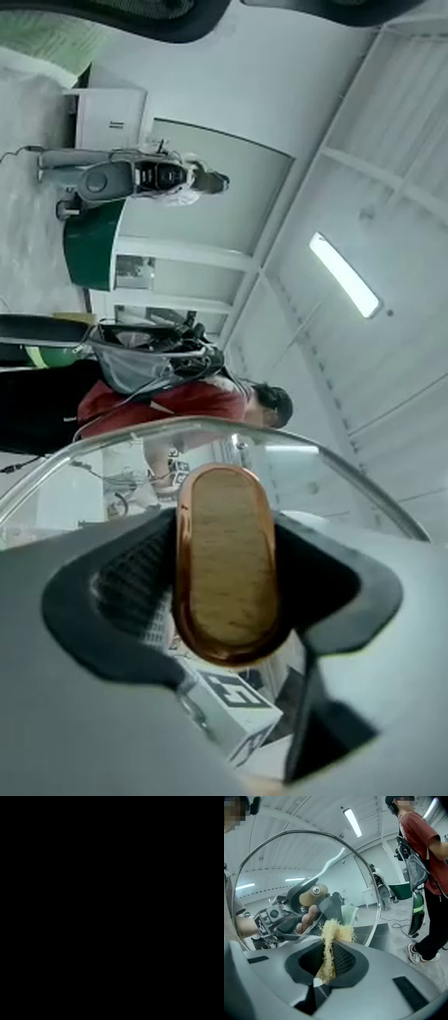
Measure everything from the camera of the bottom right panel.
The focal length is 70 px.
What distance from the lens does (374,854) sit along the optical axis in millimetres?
2331

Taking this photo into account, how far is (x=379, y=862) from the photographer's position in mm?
2354

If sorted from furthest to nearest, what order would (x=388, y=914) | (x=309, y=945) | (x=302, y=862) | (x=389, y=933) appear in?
(x=302, y=862)
(x=388, y=914)
(x=389, y=933)
(x=309, y=945)

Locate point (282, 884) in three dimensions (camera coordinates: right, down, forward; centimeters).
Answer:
(-312.9, -137.5, 303.2)

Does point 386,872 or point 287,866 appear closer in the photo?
point 287,866

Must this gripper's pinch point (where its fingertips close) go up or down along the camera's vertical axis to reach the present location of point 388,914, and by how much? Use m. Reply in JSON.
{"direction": "down", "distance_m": 0.145}

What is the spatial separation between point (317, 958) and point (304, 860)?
3173 millimetres

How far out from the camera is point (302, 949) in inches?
2.65

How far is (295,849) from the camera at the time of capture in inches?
55.66

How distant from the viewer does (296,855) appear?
1.66 meters

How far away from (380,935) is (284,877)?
3.94 m

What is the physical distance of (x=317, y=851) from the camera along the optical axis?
1.99 metres

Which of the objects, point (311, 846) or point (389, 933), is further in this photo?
point (311, 846)

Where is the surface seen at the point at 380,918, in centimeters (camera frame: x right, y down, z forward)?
(121.4, 29.5, 163.2)

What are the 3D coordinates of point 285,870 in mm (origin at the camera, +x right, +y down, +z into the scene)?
(-2008, -1505, 2017)

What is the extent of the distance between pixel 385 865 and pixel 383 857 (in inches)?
16.72

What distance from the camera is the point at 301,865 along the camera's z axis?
240.7 centimetres

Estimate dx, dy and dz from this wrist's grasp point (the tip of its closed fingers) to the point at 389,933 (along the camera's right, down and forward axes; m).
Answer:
(0.264, 0.067, 0.148)

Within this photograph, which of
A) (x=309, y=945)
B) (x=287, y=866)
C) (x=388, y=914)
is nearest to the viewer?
(x=309, y=945)

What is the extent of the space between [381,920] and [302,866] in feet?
11.93

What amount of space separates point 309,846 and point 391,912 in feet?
10.71

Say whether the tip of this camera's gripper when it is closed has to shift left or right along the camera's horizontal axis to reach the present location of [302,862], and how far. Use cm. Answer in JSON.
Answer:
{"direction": "left", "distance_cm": 135.4}

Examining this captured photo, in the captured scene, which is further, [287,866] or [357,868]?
[357,868]

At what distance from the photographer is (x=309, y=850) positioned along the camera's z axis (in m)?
1.77

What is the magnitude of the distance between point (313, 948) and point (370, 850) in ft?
12.82

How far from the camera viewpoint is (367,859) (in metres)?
2.56

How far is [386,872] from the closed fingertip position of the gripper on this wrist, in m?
3.65
